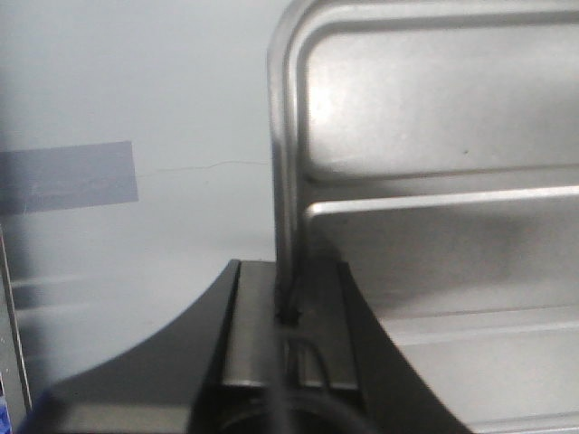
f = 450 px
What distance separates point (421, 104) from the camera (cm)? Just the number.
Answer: 11.5
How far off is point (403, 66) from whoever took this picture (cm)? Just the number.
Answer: 11.1
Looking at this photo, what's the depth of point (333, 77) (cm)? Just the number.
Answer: 10.8
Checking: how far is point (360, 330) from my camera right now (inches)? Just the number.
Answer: 3.3
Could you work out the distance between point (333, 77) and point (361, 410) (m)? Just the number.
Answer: 0.074
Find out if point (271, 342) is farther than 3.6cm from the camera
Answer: yes
